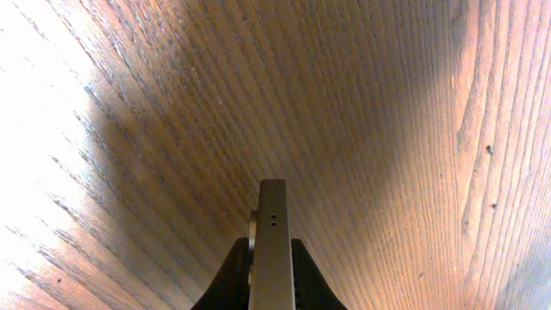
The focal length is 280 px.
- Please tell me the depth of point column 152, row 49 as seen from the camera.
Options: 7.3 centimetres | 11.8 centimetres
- 7.3 centimetres
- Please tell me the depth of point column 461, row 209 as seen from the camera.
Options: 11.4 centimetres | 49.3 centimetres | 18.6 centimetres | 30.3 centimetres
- 18.6 centimetres
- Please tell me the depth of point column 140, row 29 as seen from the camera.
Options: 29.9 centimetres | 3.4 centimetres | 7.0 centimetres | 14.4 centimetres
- 7.0 centimetres
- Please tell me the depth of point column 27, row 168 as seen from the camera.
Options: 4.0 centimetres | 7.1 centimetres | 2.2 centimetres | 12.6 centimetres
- 7.1 centimetres
